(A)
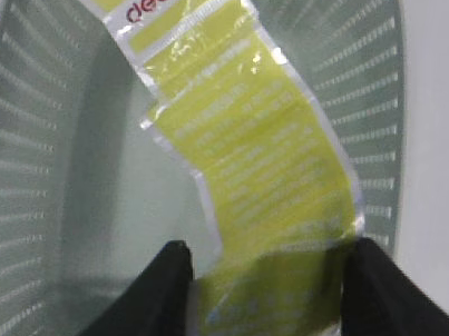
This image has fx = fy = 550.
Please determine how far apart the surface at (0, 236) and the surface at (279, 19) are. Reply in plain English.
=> Just about 0.17 m.
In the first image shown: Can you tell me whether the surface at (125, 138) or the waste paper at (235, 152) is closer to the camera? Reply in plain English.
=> The waste paper at (235, 152) is nearer.
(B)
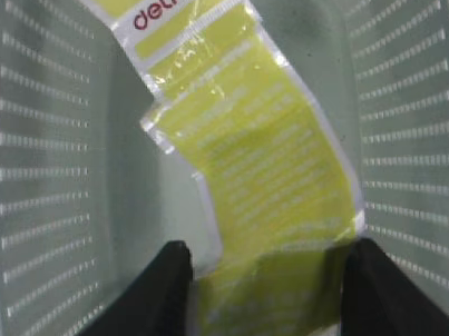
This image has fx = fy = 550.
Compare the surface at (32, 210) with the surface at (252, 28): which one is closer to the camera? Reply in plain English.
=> The closer one is the surface at (252, 28).
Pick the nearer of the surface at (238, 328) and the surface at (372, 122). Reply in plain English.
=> It's the surface at (238, 328).
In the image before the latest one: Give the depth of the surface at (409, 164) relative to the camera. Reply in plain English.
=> 0.31 m, roughly.
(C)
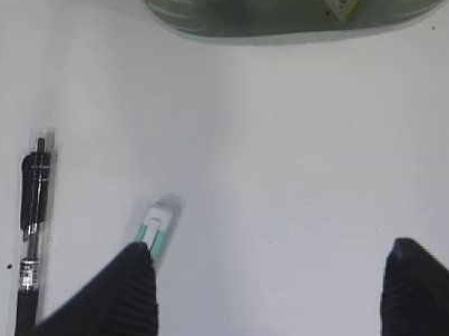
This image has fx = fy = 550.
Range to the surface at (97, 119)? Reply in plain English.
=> I'd estimate 0.34 m.
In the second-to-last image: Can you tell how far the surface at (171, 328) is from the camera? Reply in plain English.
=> The camera is 0.10 m from the surface at (171, 328).
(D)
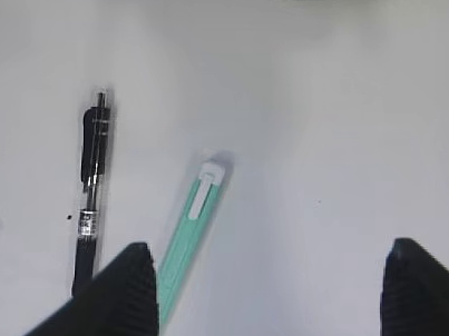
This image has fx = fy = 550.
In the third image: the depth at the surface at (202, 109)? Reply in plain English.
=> The depth is 0.33 m.
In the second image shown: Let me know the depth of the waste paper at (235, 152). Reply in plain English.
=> I'd say 0.12 m.
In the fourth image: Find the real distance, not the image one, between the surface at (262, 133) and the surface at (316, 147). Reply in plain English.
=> 0.03 m or so.
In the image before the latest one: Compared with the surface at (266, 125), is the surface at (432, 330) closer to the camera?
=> yes
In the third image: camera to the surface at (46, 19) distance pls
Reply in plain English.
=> Roughly 0.34 m.
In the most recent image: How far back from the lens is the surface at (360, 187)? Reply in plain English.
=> Roughly 0.33 m.
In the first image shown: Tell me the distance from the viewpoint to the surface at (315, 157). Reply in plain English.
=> That's 0.12 m.
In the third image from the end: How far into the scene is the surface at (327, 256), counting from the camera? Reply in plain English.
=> Depth: 0.11 m.
